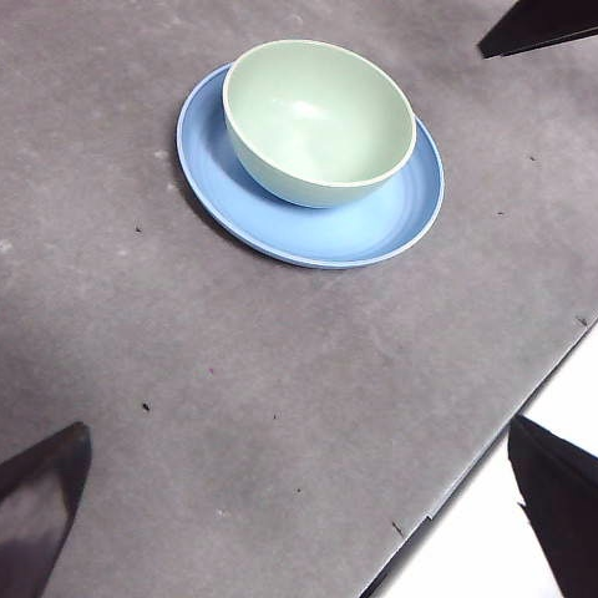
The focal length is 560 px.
Could you tell me how far to the left or right the pale mint-green ridged ceramic bowl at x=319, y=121 is from the fingers (cm)?
1.3 cm to the right.
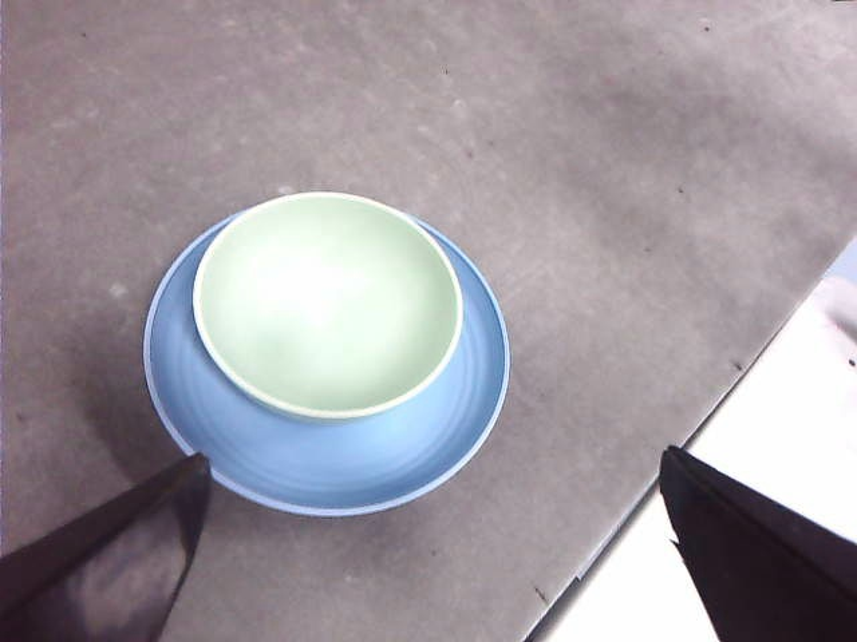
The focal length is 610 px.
Could you tell me how far to the left or right the pale mint-green ridged ceramic bowl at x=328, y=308 is from the fingers?
1: 6.9 cm to the right 2: 6.9 cm to the left
2
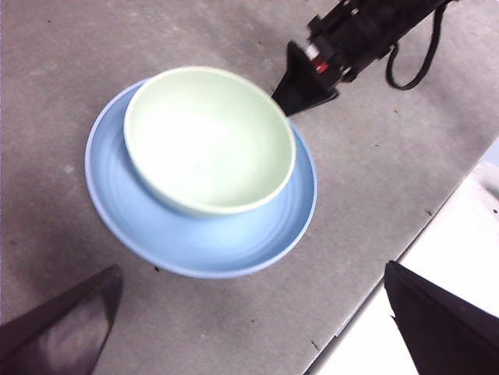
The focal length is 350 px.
Could you tell me how far to the left or right the pale mint-green ridged ceramic bowl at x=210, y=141 is from the fingers?
1: 4.4 cm to the left 2: 4.4 cm to the right
1
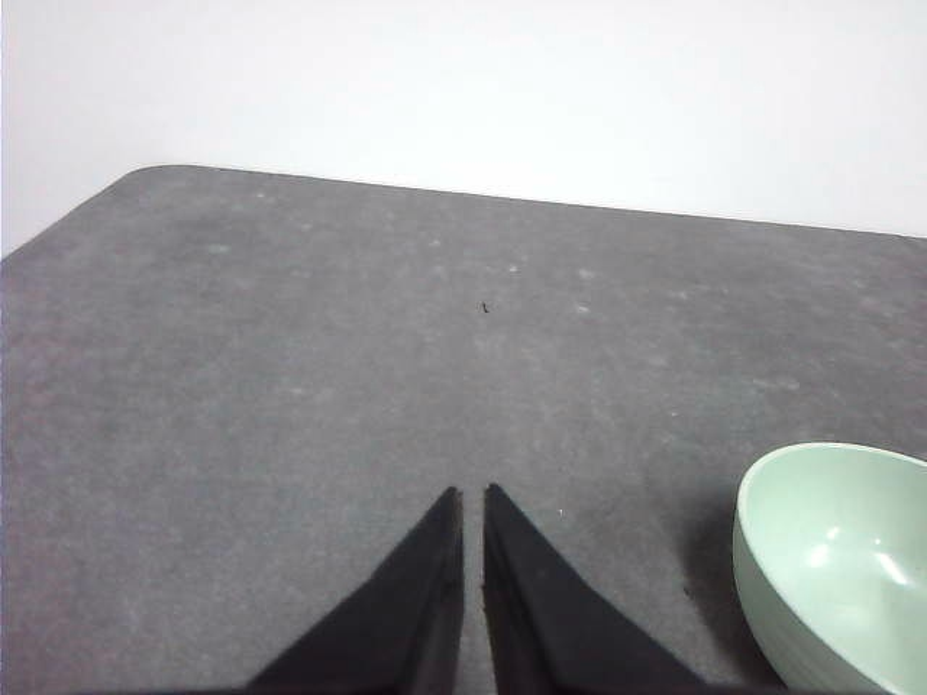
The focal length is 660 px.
Could you tell me how far to the left or right the pale mint-green ridged ceramic bowl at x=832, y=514 is from the fingers?
1: 15.6 cm to the right 2: 15.6 cm to the left
1
